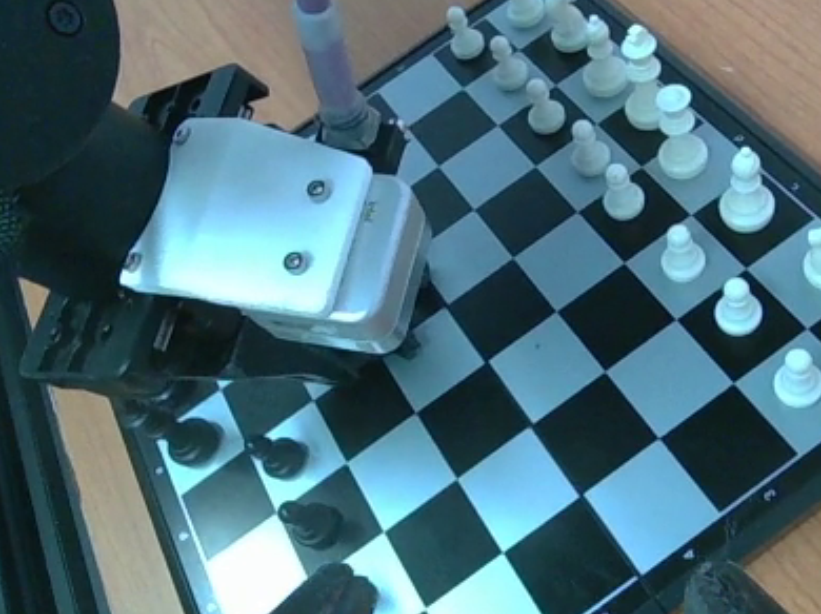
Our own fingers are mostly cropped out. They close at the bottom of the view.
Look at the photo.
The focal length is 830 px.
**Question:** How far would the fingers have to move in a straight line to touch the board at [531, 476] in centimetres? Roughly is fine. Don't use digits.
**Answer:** nineteen centimetres

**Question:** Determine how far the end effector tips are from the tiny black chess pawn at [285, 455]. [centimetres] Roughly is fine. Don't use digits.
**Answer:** twenty-three centimetres

